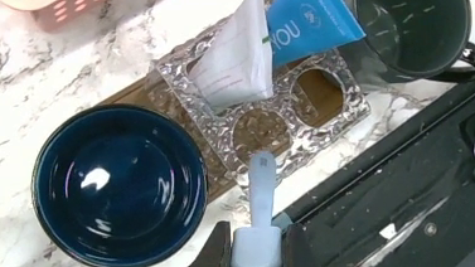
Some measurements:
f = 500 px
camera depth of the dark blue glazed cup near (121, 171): 336 millimetres
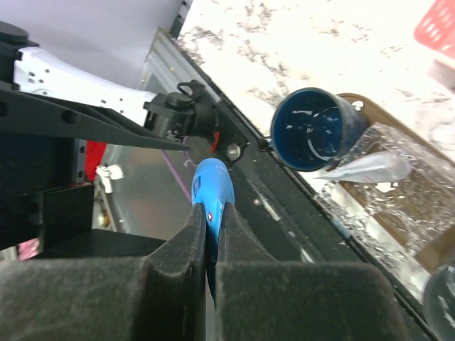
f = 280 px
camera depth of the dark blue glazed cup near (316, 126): 366 millimetres
